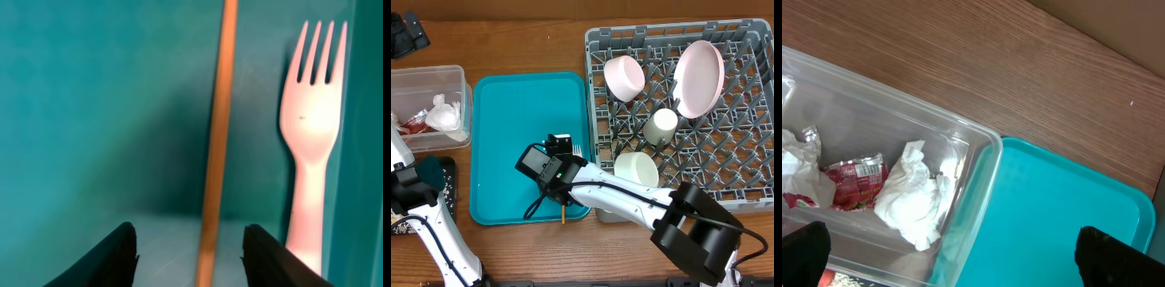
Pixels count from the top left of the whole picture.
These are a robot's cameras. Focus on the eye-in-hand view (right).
**Question:** How much farther forward along the gripper's pointing direction is the red packet at (x=853, y=183) than the fingertips?
**Answer:** approximately 8.2 inches

**Question:** In the photo, does the red packet at (x=853, y=183) appear to the left of the hand? (Y/N)
**Answer:** Y

